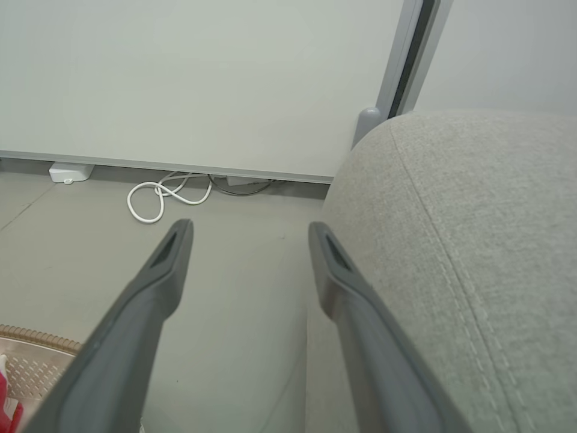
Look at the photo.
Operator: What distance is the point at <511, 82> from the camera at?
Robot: around 53.9cm
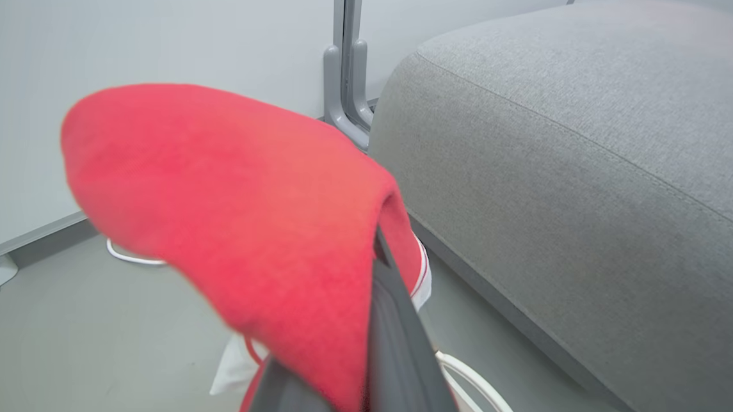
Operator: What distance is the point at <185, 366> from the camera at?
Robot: around 43.3cm
